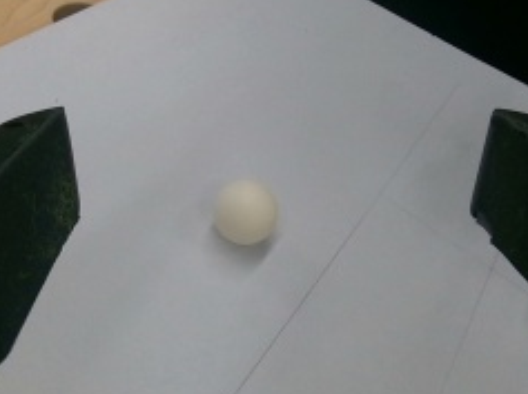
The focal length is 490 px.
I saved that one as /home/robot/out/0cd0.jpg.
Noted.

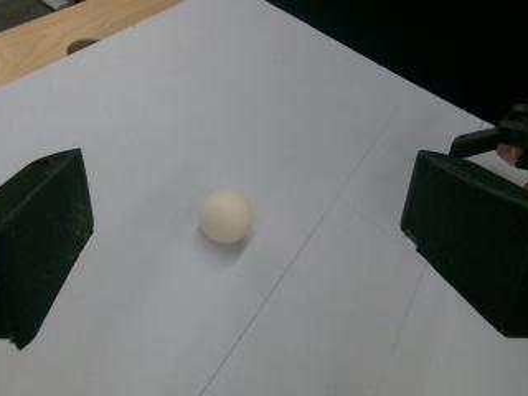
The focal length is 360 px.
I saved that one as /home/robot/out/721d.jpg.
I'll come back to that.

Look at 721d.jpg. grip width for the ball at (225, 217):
3.7 cm
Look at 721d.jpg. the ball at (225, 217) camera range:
25.1 cm
